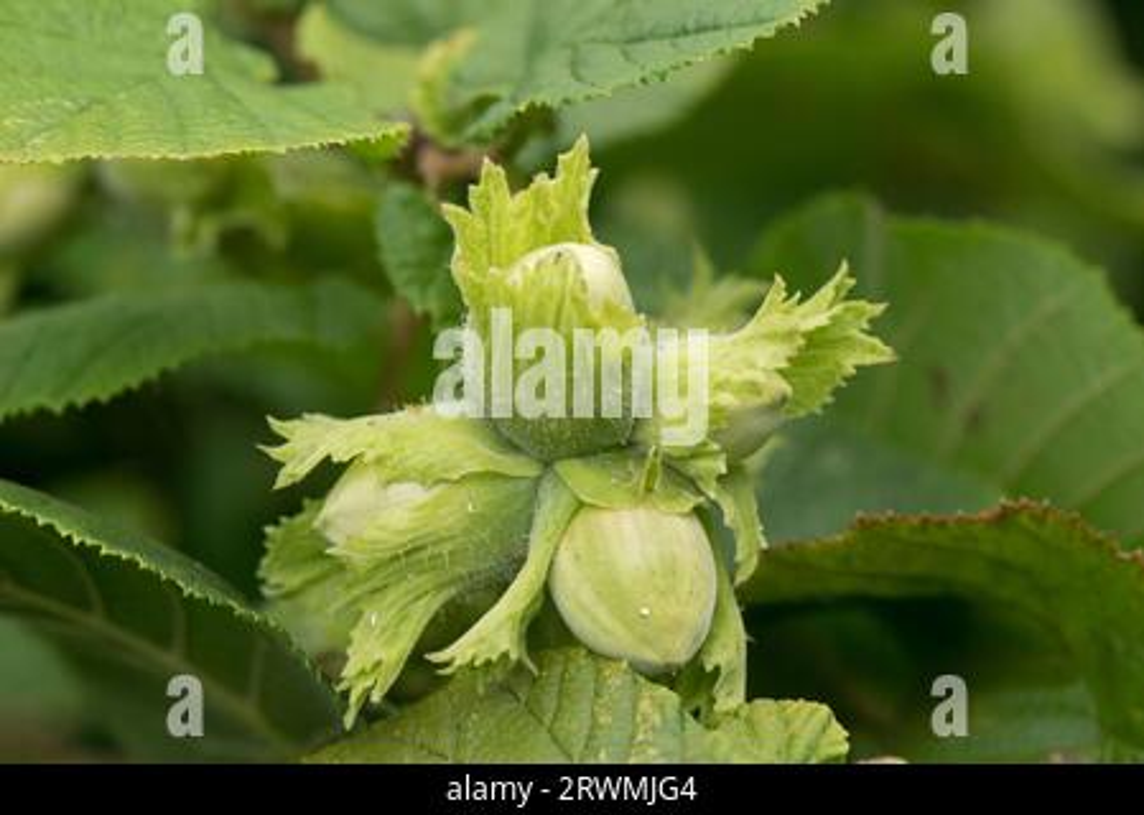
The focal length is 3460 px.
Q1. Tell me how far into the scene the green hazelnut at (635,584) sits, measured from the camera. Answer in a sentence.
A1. It's 13.0 in away.

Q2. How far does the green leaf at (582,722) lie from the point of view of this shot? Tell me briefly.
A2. 13.4 in.

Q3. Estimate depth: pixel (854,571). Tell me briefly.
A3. Somewhere near 15.0 in.

